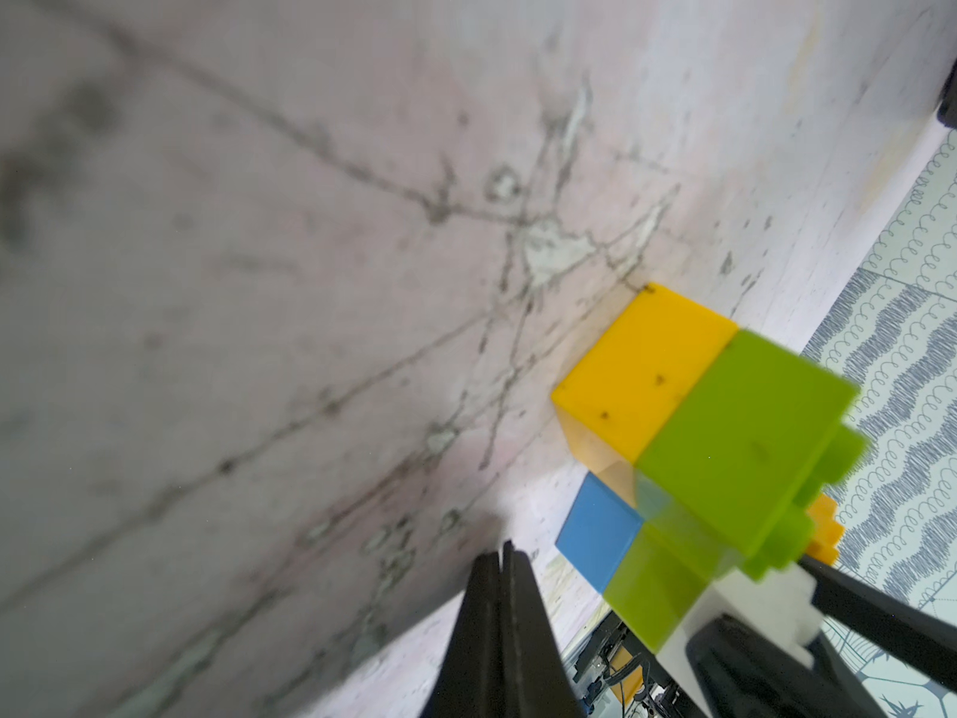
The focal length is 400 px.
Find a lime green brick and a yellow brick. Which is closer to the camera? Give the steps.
Lime green brick: pixel (652, 592), depth ≈ 10.8 cm
Yellow brick: pixel (621, 392), depth ≈ 7.4 cm
Comparison: 7.4 < 10.8
Answer: yellow brick
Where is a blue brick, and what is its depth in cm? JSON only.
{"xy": [600, 527], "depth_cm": 11.8}
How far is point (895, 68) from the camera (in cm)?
14.4
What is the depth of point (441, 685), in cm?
6.2
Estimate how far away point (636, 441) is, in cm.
6.9
